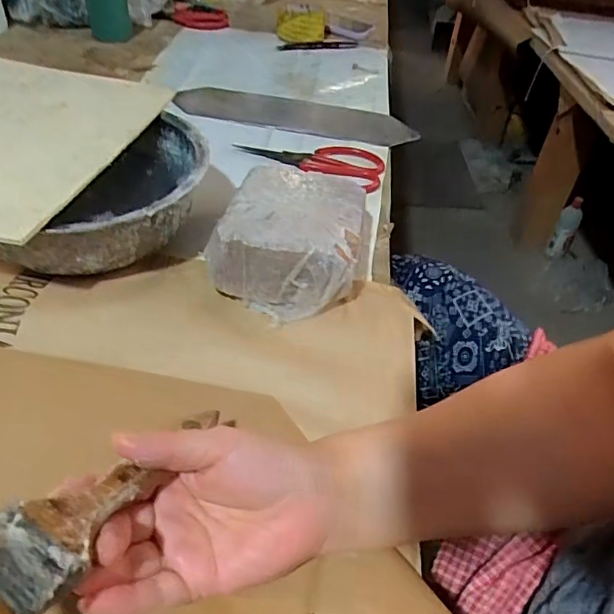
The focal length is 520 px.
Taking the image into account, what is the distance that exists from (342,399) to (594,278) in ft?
4.479

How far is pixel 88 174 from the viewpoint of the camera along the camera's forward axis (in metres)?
0.421

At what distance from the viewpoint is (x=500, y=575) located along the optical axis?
1.199 feet

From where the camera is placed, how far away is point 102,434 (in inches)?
14.09

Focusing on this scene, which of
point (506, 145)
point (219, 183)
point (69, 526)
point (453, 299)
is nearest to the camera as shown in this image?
point (69, 526)

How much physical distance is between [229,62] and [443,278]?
580mm

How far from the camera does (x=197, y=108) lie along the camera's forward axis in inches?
28.37

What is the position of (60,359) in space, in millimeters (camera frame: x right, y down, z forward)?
(-180, 39, 383)

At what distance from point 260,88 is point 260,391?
23.85 inches

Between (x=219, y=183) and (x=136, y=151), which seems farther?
(x=219, y=183)

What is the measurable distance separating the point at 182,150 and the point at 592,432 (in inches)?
16.62

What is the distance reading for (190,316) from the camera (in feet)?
1.359

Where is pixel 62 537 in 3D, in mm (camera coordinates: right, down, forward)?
(-100, 94, 214)

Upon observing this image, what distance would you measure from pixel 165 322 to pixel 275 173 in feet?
0.620

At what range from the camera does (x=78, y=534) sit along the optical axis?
0.716ft

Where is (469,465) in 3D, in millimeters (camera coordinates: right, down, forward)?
(88, 86, 284)

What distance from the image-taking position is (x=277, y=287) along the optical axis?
42.0 cm

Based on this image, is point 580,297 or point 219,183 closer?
point 219,183

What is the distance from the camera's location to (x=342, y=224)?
0.437 metres

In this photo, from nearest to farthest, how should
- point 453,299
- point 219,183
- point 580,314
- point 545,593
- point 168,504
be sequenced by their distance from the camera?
point 168,504 < point 545,593 < point 453,299 < point 219,183 < point 580,314

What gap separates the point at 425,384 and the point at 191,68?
652 mm

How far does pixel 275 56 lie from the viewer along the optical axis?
918mm

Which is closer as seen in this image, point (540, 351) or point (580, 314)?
point (540, 351)
